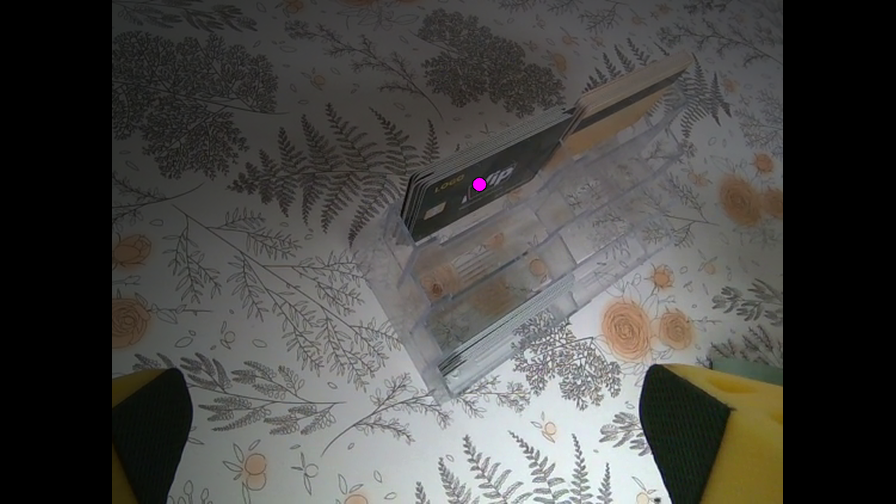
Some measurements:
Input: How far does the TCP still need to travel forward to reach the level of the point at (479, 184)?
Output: Approx. 13.1 cm.
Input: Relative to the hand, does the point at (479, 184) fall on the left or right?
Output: Right.
